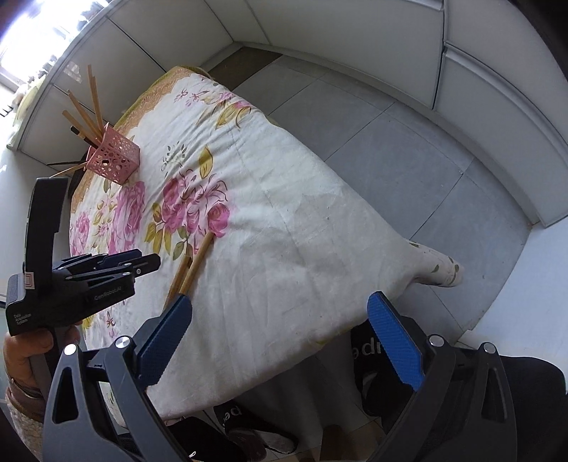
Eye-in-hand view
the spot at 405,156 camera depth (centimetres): 48.2
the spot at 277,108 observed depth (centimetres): 67.9
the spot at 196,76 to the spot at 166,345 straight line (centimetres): 53.5
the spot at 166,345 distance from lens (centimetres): 8.0
